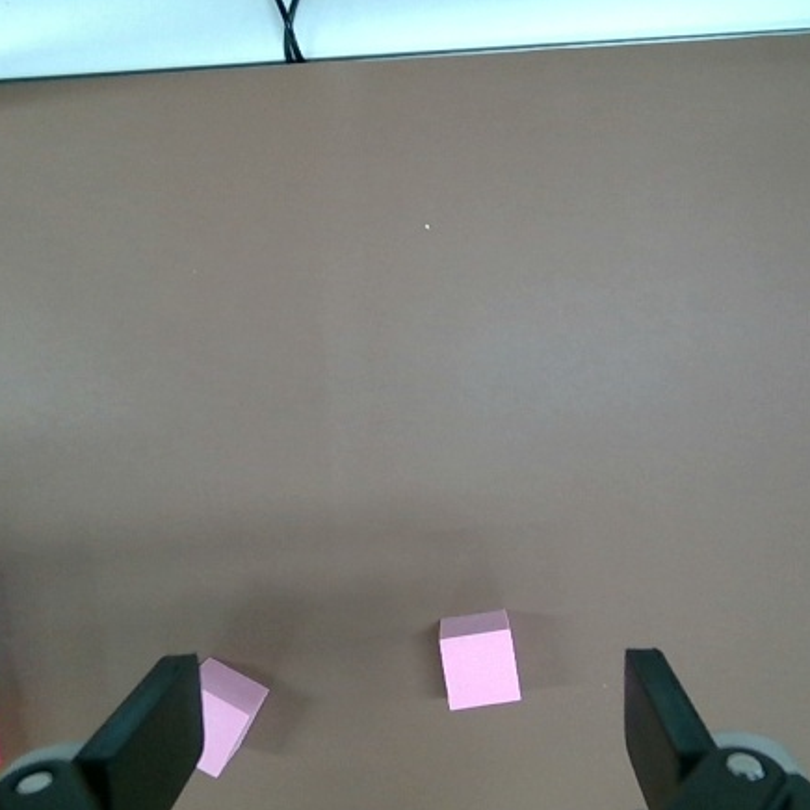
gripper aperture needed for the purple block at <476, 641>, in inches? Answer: 2.3 inches.
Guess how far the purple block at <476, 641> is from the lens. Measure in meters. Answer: 0.597 meters.
